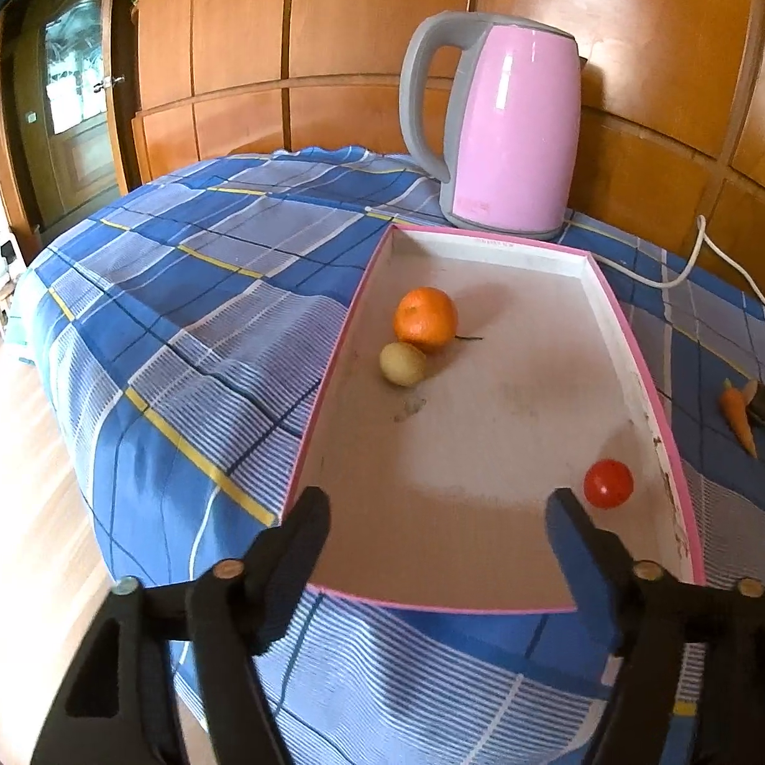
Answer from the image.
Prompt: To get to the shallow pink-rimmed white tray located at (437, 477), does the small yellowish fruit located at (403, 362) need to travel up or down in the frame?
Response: Down.

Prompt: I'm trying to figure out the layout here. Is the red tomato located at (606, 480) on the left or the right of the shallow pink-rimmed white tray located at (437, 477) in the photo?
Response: Right.

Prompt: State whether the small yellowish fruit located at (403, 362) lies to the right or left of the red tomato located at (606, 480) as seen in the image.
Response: Left.

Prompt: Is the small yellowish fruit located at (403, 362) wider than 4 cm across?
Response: No.

